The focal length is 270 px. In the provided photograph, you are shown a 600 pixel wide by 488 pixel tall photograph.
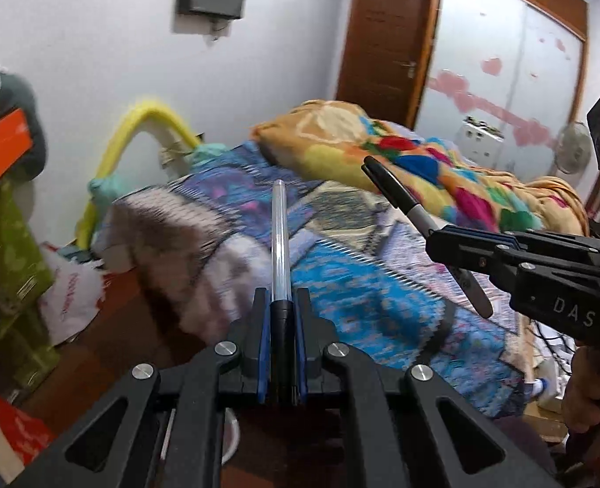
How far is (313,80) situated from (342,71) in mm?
518

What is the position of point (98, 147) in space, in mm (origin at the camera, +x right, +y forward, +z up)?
(-788, 792, 371)

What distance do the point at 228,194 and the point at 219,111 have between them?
45.83 inches

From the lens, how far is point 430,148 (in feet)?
3.457

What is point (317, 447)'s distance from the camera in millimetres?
565

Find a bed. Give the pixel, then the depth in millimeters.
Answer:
(354,271), 433 millimeters

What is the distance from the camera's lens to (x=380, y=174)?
17.1 centimetres

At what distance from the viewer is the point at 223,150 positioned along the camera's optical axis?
2.798 feet

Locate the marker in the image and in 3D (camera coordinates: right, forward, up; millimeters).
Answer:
[398,196], at (63, 164, 30)

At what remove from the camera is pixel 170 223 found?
413 mm

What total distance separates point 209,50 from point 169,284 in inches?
49.24

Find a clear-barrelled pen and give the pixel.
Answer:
(279, 236)

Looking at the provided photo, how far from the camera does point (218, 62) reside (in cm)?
117.7

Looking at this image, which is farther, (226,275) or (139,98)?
(139,98)

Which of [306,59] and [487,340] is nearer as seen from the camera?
[487,340]

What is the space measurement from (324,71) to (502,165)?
2023mm

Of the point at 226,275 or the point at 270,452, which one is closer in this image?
the point at 226,275

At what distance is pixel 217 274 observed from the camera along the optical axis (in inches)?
15.48

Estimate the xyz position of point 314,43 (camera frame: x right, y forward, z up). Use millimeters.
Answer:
(168, 1996, 1841)

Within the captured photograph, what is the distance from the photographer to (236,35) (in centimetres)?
117.1

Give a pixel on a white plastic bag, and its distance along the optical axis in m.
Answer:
(72, 293), 0.610 m
